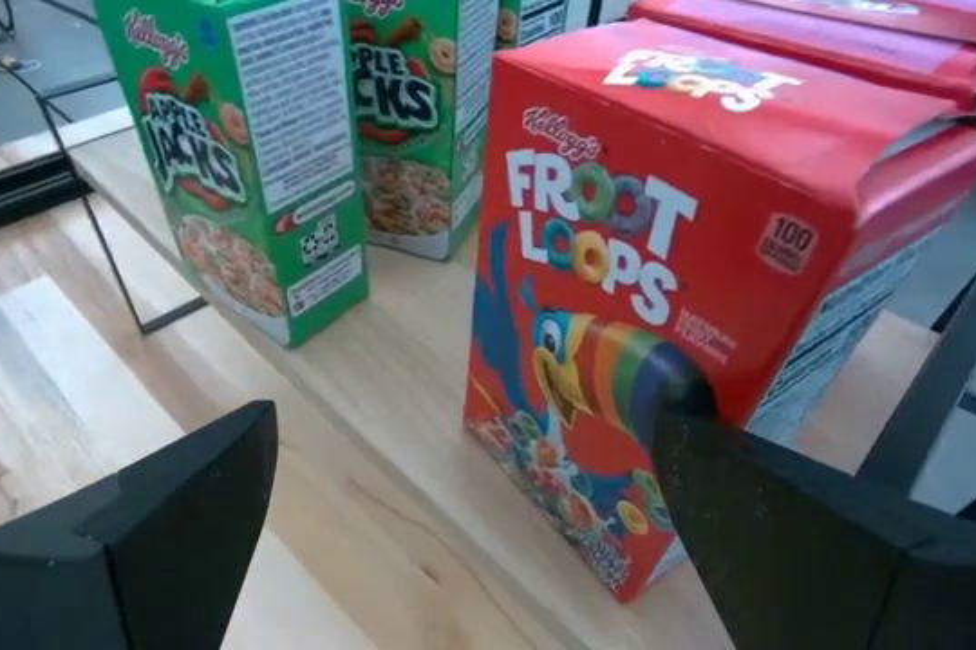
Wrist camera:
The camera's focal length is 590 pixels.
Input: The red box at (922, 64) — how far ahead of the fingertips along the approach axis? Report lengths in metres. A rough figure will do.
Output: 0.02 metres
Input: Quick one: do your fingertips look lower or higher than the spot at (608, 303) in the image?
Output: lower
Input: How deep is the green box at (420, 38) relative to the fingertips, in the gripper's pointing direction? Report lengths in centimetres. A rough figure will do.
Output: 13 centimetres
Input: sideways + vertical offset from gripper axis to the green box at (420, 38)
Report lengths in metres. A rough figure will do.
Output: left by 0.01 metres; up by 0.08 metres
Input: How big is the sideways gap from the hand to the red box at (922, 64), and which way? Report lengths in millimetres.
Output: right by 80 millimetres
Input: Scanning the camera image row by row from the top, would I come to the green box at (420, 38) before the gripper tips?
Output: yes
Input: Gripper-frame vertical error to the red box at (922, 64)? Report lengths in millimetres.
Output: up by 64 millimetres
